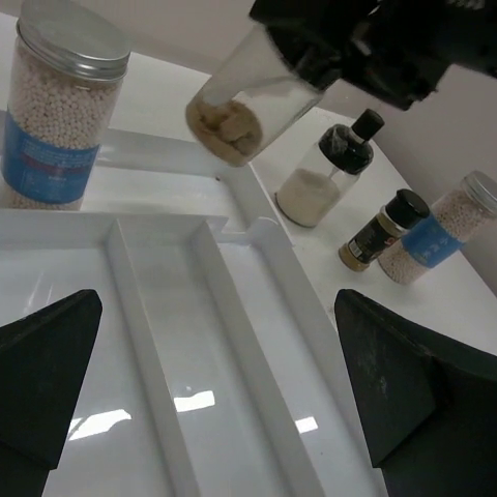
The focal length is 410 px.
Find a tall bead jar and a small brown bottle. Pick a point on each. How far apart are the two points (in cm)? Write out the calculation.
Tall bead jar: at (71, 56), depth ≈ 20.5 cm
Small brown bottle: at (407, 209), depth ≈ 41.4 cm
Gap across the image ≈ 27.0 cm
Depth gap = 41.4 − 20.5 = 20.9 cm
Total distance = √(gap across the image² + depth gap²) = √(27.0² + 20.9²) = 34.1 cm
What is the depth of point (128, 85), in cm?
50.0
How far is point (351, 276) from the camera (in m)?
0.469
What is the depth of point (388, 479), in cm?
10.0
